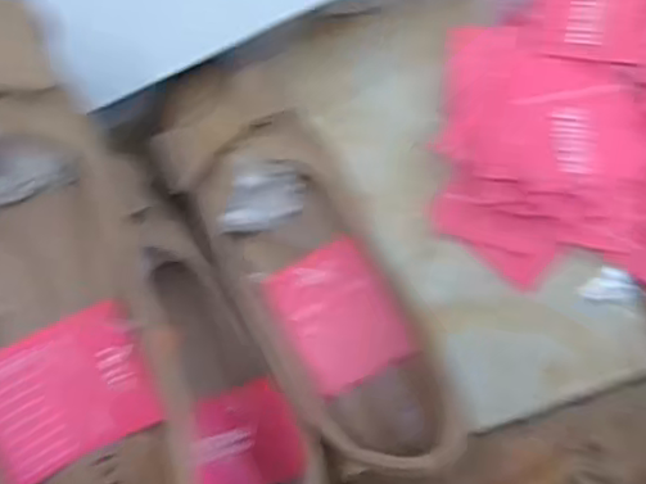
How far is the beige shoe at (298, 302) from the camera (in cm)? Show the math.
Opposite edges: (213, 105), (415, 473)
Physical span across the view ≈ 22.0 cm
Span in the image = √((415 - 213)² + (473 - 105)²) = 420 px
Focal length ≈ 810 px
Depth = focal length · physical span / span in the image = 810 · 22.0 / 420 = 42.4 cm
